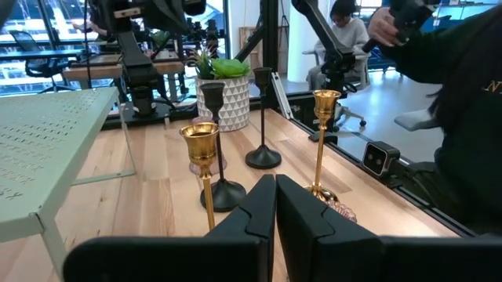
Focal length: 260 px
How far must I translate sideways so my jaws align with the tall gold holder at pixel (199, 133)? left 5.4 cm
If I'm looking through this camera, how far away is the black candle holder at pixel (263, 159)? 46.9 cm
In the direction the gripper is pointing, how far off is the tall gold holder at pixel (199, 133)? 10.2 cm
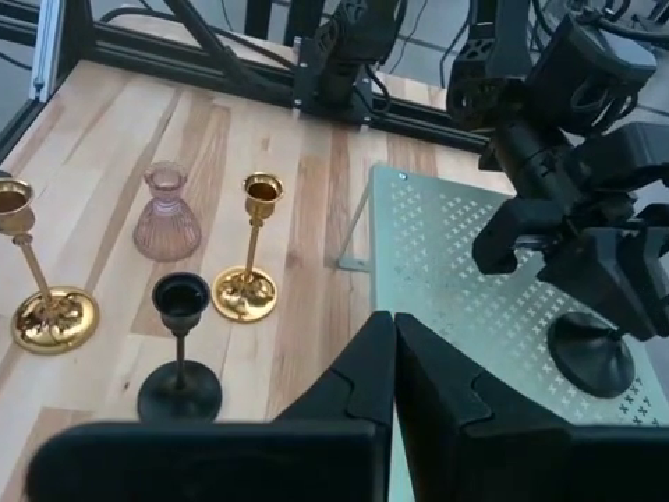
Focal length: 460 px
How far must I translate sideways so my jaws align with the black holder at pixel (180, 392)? left 15.5 cm
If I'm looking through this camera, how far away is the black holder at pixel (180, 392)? 38.0 cm
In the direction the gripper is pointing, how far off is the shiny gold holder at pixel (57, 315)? 25.4 cm
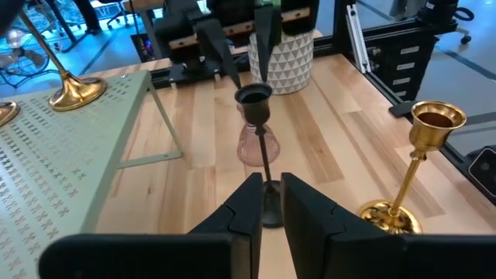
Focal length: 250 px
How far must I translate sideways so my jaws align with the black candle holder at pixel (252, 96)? left 0.8 cm
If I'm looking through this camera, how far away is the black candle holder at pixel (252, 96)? 22.5 cm
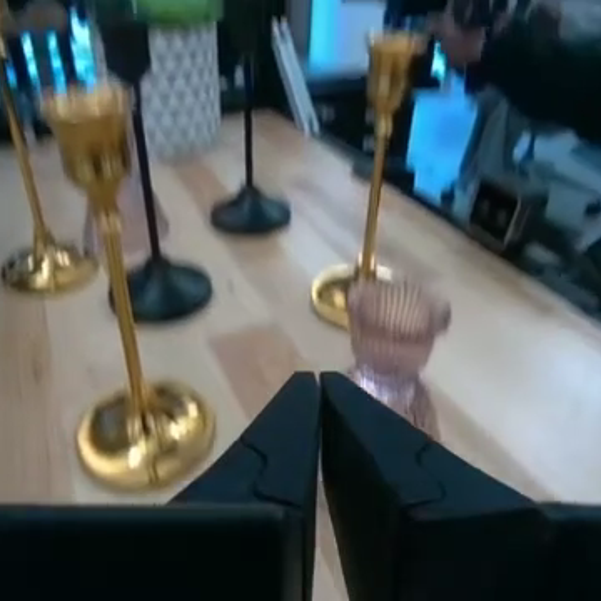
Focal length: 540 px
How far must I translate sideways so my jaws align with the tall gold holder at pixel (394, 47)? right 5.0 cm
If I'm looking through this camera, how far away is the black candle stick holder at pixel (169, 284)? 35.0 cm
